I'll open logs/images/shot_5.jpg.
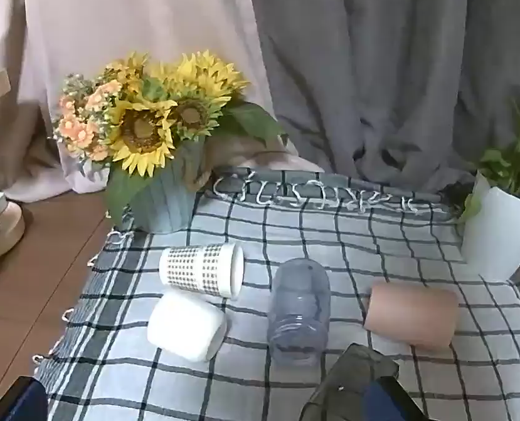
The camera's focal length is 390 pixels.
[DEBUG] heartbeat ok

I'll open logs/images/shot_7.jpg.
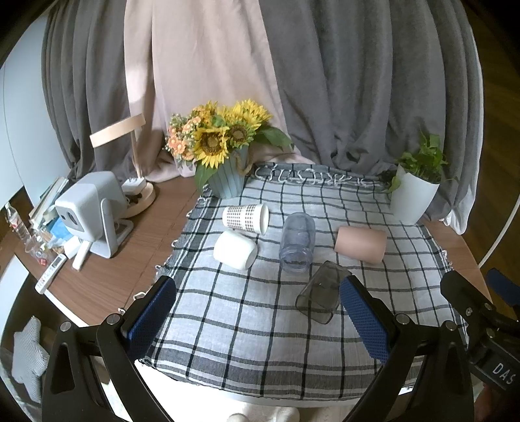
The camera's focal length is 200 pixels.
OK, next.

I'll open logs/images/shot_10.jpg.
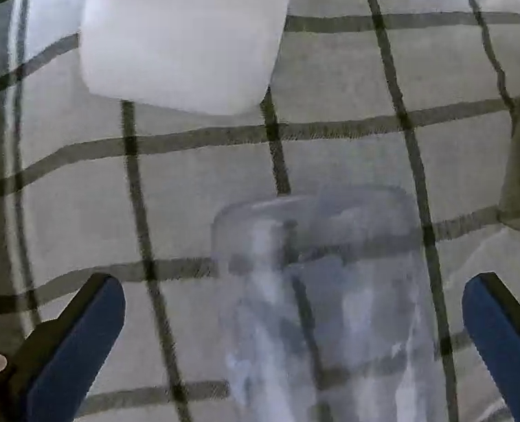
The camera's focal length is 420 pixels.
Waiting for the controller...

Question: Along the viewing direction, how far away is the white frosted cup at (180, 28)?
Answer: about 0.120 meters

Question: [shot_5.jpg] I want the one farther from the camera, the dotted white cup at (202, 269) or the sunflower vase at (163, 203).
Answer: the sunflower vase

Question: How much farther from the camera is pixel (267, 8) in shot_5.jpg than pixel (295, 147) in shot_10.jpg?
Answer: 0.406 meters

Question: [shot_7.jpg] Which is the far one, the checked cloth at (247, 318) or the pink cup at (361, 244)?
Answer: the pink cup

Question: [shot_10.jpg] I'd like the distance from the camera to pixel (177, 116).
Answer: about 0.175 meters

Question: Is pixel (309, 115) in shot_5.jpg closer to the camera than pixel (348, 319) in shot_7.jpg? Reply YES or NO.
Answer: NO

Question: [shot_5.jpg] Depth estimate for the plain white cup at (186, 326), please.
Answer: about 0.359 meters

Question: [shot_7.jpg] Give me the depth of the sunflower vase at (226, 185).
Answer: about 0.545 meters

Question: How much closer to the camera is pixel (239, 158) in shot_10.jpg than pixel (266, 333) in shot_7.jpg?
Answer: 0.112 meters

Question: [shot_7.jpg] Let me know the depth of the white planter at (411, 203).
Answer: about 0.425 meters

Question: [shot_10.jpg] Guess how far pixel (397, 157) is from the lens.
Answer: about 0.177 meters

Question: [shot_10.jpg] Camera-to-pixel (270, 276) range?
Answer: about 0.171 meters

